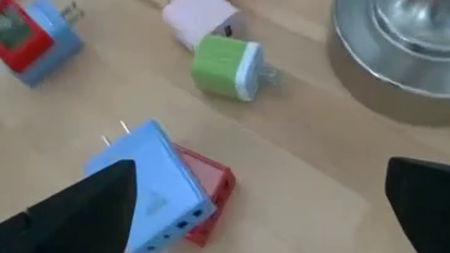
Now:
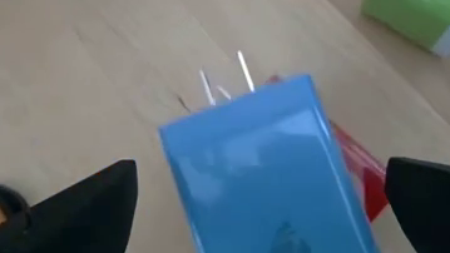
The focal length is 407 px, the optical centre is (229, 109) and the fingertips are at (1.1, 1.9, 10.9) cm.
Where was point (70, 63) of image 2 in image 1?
[33, 167]
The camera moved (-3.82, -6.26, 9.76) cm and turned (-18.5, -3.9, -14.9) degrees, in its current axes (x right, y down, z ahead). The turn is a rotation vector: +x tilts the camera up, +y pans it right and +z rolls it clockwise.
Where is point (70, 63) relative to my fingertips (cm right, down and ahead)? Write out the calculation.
Same point in image 1: (33, 167)
Lens distortion: small
Without the rotation = (33, 167) rotated by (18.5, 3.9, 14.9) degrees = (70, -13)
Shift in y = -13 - 63 = -76 px
Pixels from centre = -13 - 109 = -122 px
Depth = (focal length * move down - pixels from centre * move ahead) / shift = (407 * (-6.26) - (-122) * 9.76) / (-76) = (-2547.82 - (-1190.72)) / (-76) = -1357.1 / (-76) = 17.9 cm
Right of the camera = (x - centre x) * depth / focal length = (70 - 229) * 17.9 / 407 = -7.0 cm
Down from the camera = (y - centre y) * depth / focal length = (63 - 109) * 17.9 / 407 = -2.0 cm
From the fingertips = (right, down, depth) - fingertips = (-7.0, -2.0, 17.9) - (1.1, 1.9, 10.9) = (-8.1, -3.9, 7.0) cm
Between the fingers? no
